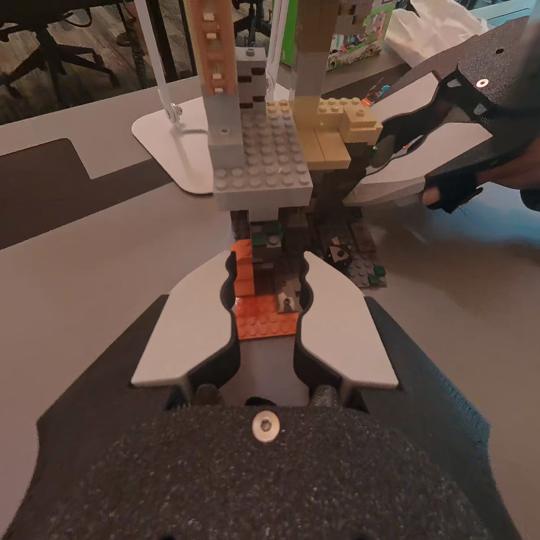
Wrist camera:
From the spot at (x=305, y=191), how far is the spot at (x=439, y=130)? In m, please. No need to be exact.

0.12 m.

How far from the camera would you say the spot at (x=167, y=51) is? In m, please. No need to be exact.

1.37 m.

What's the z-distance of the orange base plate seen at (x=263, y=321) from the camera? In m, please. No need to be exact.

0.17 m.

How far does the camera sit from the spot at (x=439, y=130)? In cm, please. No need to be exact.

15 cm.

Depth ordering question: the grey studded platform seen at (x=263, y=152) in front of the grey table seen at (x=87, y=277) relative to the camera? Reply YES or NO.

YES.

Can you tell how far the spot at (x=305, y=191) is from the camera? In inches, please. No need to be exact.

4 in.

